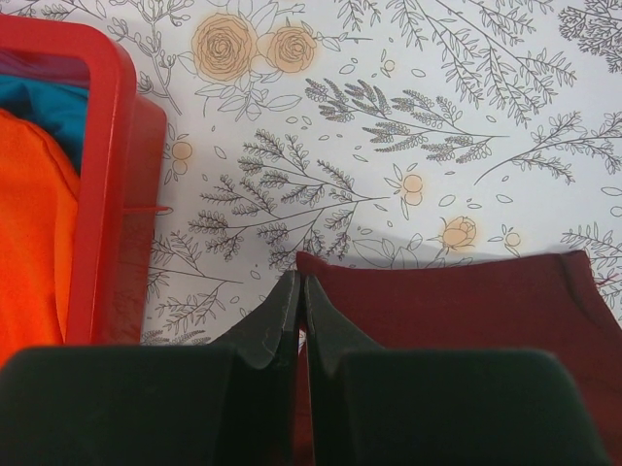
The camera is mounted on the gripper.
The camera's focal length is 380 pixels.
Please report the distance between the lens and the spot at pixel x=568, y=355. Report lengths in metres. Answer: 0.21 metres.
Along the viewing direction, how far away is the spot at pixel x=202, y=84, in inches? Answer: 9 inches.
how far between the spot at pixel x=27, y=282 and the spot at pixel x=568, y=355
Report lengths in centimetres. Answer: 29 centimetres.
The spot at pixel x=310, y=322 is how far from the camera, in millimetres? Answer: 95 millimetres.
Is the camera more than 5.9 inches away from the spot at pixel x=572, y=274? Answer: Yes.
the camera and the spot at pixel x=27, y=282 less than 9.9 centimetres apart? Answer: No.
